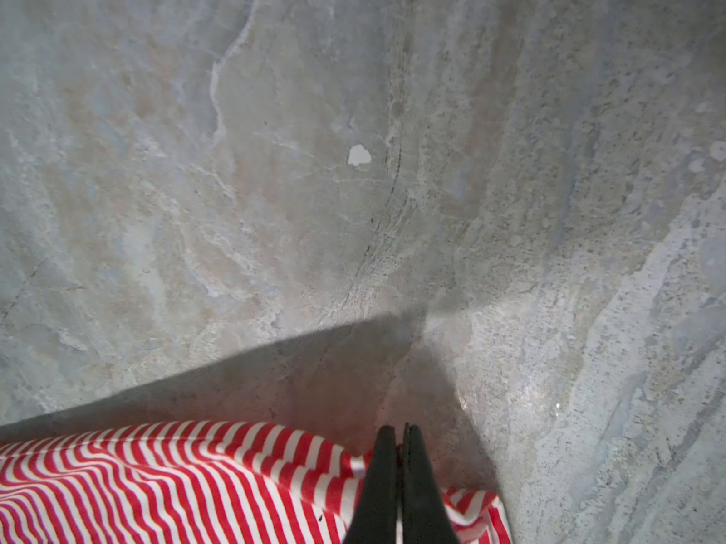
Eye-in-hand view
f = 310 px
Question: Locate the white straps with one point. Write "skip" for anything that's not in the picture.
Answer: skip

